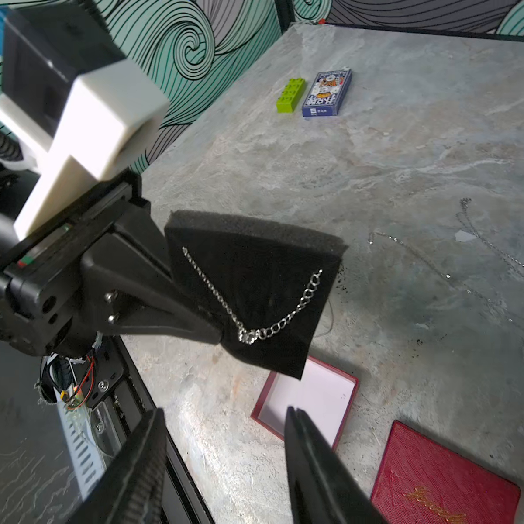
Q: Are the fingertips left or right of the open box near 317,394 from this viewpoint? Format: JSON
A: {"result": "left"}
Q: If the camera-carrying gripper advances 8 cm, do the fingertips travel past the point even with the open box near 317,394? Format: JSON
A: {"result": false}
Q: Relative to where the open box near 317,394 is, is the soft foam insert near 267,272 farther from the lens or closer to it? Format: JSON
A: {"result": "closer"}
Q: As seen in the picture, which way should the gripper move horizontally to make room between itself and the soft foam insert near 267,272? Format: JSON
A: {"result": "left"}
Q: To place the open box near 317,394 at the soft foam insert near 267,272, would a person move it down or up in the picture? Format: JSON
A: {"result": "up"}
